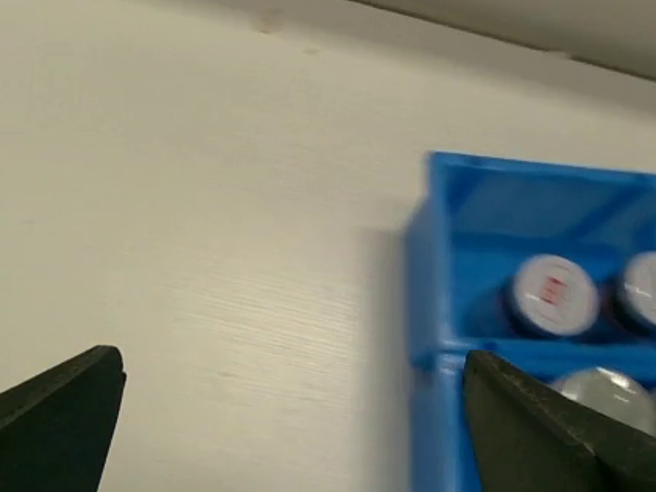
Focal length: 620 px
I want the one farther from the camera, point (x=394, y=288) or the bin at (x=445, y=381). point (x=394, y=288)
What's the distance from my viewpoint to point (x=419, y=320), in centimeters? 47.9
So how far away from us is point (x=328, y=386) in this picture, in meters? 0.496
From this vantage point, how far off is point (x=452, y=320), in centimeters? 41.5
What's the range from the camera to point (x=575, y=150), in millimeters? 626
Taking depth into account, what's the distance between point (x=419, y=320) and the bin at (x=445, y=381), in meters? 0.085
